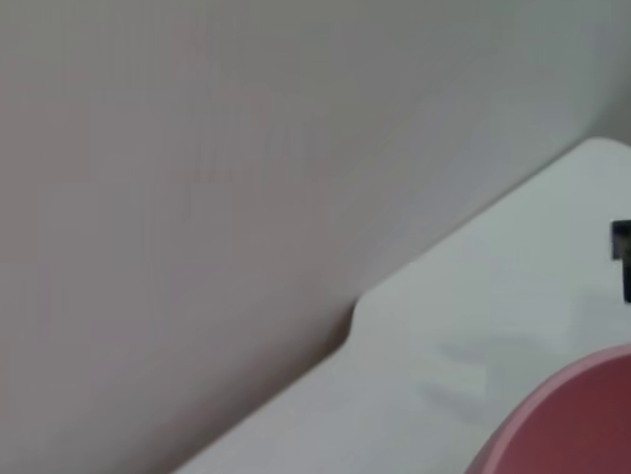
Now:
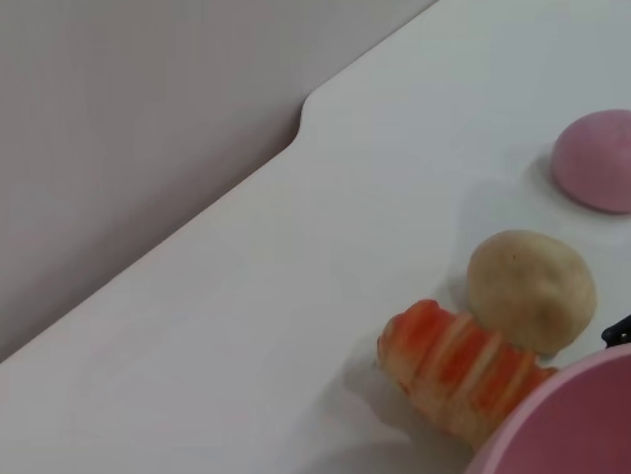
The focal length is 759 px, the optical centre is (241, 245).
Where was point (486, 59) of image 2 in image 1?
[534, 282]
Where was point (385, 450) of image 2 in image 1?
out of view
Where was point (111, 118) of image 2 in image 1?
[180, 347]
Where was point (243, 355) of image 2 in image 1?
out of view
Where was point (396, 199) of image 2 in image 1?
[445, 431]
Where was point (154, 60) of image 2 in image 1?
[225, 296]
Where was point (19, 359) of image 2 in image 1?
out of view
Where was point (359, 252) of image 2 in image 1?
out of view
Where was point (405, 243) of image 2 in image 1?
out of view
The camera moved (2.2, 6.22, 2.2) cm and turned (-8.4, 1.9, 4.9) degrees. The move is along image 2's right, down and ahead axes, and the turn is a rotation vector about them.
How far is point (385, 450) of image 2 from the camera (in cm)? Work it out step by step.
Match in image 1: out of view, so can't triangulate
Depth by eye: about 35.4 cm
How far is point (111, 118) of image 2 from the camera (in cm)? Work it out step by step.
Match in image 1: (180, 347)
Lens distortion: small
Corrected for the turn = (180, 347) rotated by (8.4, -1.9, -4.9) degrees = (159, 241)
Disparity in y = 241 - 118 = 123 px
Pixels from centre = 241 - 245 = -4 px
Depth = (focal length * move down - pixels from centre * move ahead) / disparity = (759 * 6.22 - (-4) * 2.2) / 123 = (4720.98 - (-8.8)) / 123 = 4729.78 / 123 = 38.5 cm
